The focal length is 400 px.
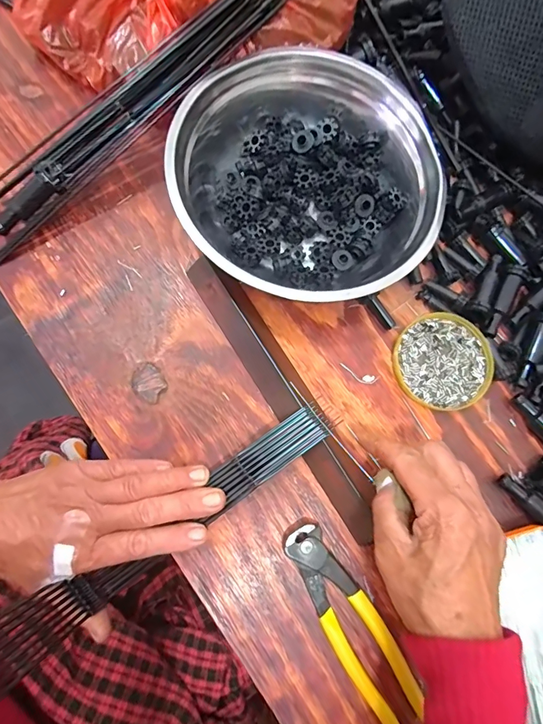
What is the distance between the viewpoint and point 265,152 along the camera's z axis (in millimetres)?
357

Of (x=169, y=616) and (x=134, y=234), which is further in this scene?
(x=169, y=616)

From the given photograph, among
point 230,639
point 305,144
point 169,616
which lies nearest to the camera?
point 230,639

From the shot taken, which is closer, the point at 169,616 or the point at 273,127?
the point at 273,127

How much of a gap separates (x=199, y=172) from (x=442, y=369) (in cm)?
28.3

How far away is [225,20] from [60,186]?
0.19 meters

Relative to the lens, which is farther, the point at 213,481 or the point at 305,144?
the point at 305,144

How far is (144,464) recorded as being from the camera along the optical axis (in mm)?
309

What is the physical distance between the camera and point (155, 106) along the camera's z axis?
331mm

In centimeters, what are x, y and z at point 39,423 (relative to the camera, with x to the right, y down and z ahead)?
(-34.4, 9.2, 59.3)

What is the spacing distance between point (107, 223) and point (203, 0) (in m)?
0.19

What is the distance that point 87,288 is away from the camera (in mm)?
344

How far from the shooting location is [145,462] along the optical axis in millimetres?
311

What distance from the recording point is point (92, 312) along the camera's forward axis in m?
0.34

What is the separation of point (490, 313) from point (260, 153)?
249 mm

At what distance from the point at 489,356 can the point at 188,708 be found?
0.43 m

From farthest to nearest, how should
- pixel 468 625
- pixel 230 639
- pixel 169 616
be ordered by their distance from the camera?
pixel 169 616 → pixel 230 639 → pixel 468 625

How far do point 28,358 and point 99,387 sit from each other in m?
0.89

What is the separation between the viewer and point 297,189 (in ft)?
1.15

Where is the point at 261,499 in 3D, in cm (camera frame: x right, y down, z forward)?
(-0.8, 11.0, 31.8)

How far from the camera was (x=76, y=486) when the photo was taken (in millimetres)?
291

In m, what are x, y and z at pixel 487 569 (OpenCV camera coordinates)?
(0.128, 0.123, 0.238)

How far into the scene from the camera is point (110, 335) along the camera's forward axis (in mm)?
339
